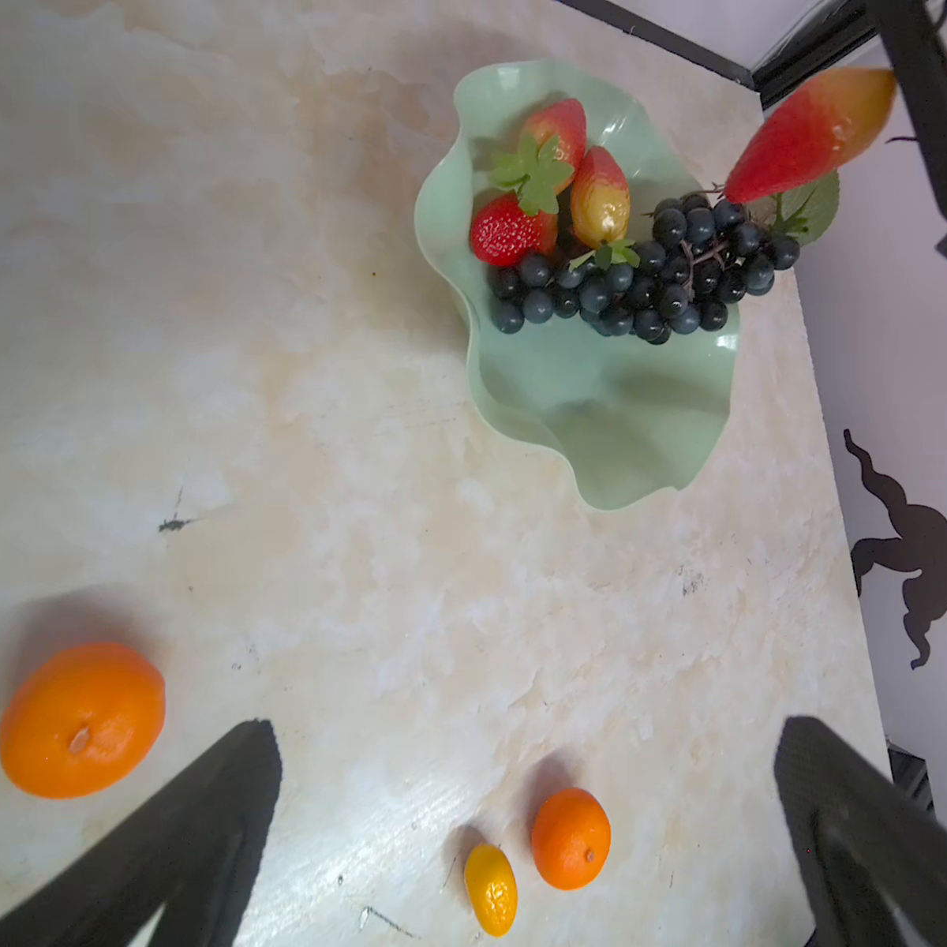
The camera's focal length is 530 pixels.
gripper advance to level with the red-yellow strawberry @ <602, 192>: 0.239 m
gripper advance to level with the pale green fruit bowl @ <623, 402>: 0.260 m
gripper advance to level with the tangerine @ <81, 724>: 0.050 m
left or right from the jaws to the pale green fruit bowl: Right
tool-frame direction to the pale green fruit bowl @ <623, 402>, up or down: Down
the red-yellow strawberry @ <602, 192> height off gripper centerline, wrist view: Up 0.076 m
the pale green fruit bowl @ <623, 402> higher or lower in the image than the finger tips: Higher
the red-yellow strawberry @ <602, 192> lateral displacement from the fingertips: Right 0.044 m
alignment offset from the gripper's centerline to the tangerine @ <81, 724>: Left 0.135 m, down 0.056 m
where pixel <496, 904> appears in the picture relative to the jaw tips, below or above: Below
